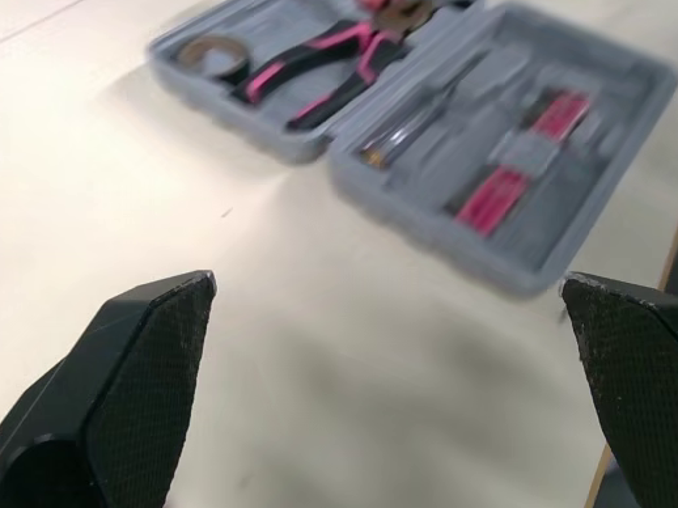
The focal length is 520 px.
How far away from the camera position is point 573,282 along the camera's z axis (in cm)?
10.2

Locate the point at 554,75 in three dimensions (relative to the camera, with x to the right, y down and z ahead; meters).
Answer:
(0.126, -0.105, 0.298)

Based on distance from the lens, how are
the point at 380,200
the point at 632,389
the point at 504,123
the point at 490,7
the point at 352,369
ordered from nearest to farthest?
the point at 632,389, the point at 352,369, the point at 380,200, the point at 504,123, the point at 490,7

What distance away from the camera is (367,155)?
24.9 cm

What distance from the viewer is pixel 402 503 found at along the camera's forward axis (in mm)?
170

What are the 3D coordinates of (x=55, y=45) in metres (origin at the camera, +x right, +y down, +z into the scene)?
(-0.175, -0.129, 0.310)

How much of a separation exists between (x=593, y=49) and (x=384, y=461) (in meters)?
0.282

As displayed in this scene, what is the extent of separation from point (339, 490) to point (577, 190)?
17.9 centimetres

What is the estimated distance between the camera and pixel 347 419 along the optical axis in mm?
184

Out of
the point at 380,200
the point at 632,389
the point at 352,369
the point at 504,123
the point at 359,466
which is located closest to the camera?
the point at 632,389

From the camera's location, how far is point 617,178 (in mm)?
248

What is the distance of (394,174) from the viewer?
0.246m

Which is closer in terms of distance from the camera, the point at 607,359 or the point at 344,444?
the point at 607,359

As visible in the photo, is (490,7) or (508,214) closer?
(508,214)

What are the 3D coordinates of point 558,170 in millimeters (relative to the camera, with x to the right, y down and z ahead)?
(110, -42, 255)

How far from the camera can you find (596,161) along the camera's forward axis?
0.261 meters

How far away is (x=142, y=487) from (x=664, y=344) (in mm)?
75

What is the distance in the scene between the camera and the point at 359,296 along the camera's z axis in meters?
0.215

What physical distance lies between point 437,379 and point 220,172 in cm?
14.2

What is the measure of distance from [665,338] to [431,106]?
0.734 feet

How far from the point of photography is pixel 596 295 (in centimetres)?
9.2

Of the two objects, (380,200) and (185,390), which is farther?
(380,200)
